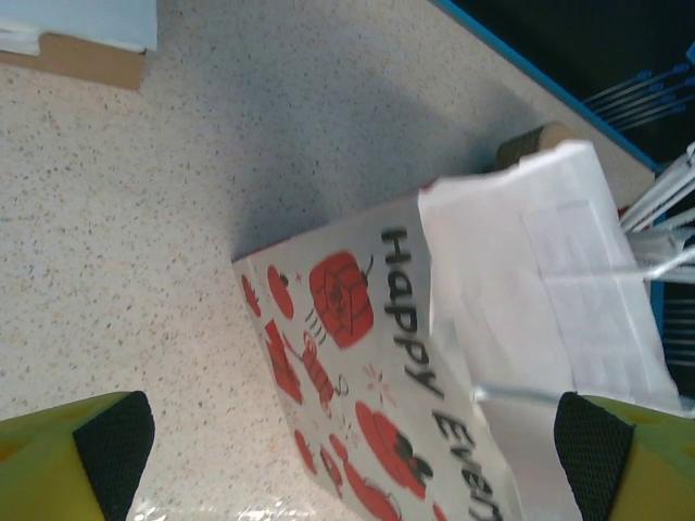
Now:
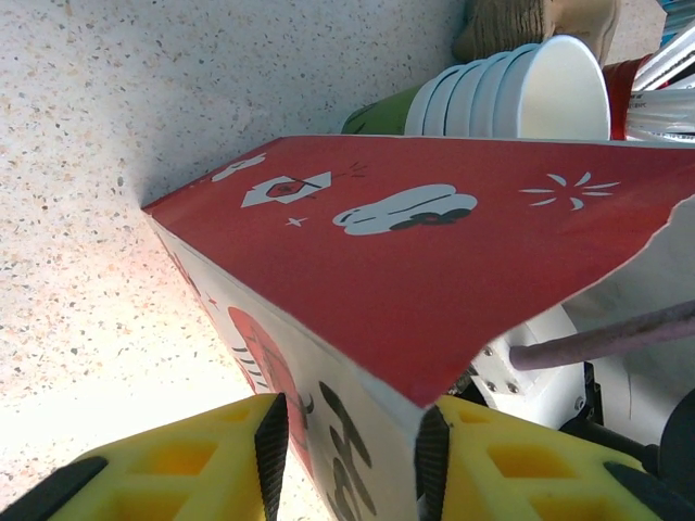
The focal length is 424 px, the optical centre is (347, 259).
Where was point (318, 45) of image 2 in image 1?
[379, 200]
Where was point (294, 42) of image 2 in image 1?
[363, 198]
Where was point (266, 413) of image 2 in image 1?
on the gripper
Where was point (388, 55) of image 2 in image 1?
hidden
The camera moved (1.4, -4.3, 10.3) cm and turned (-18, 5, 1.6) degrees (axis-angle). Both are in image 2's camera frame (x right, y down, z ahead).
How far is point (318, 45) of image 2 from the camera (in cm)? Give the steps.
Same point in image 1: (379, 200)
Lens distortion: small
Corrected for the turn = (379, 200) rotated by (18, -5, -1.6) degrees = (339, 53)
Parallax in x = 339 - 318 = 21 px
Pixels from centre = 339 - 347 = -8 px
Depth = (focal length * move right - pixels from centre * move ahead) / parallax = (424 * 1.4 - (-8) * 10.3) / 21 = (593.6 - (-82.4)) / 21 = 676 / 21 = 32.2 cm
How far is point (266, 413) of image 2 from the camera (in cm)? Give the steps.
Same point in image 1: it moves with the camera, so can't triangulate
Estimated depth: about 7.8 cm
